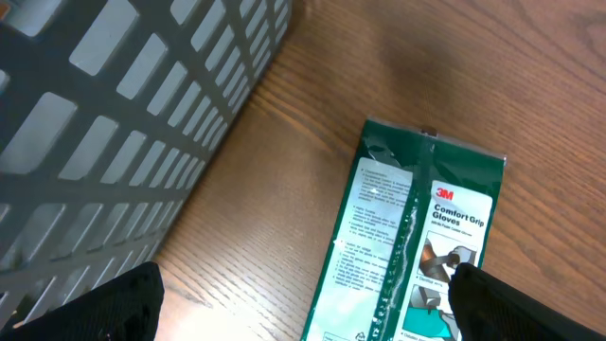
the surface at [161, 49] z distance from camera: 12.1 cm
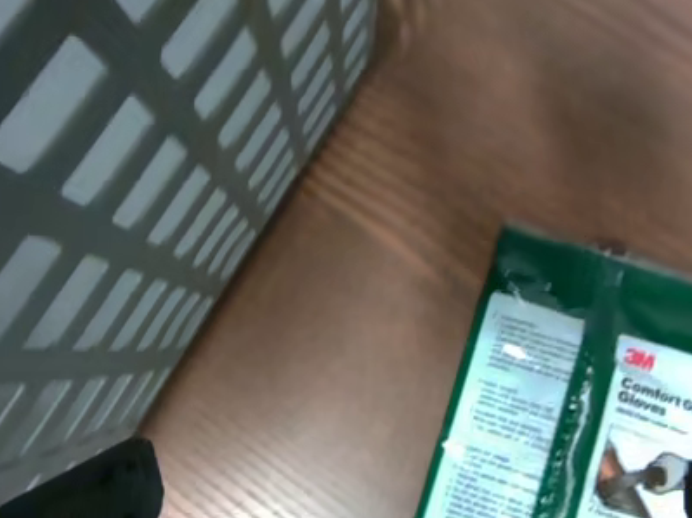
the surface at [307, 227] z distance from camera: 32.0 cm
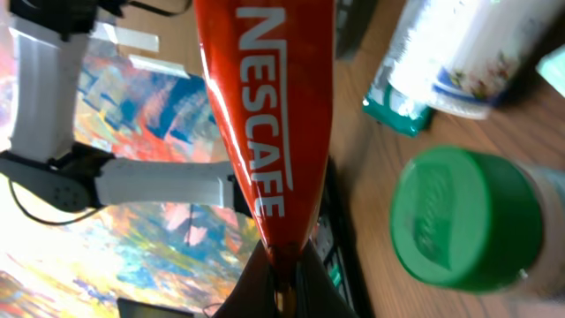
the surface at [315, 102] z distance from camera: 6.7 cm
